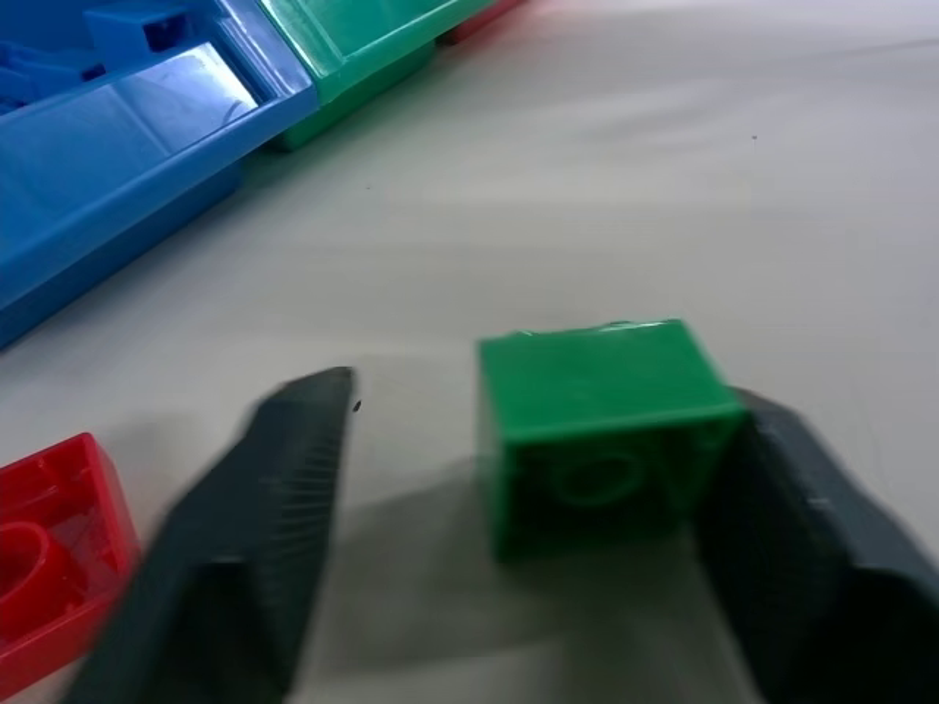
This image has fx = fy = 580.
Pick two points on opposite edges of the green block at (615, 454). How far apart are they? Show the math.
True size ~ 3.4 cm
Opposite edges: (603, 325), (623, 535)
Size in the image = sqrt((623 - 603)**2 + (535 - 325)**2) = 211 px
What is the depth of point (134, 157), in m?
0.131
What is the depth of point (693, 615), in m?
0.085
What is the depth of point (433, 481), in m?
0.106
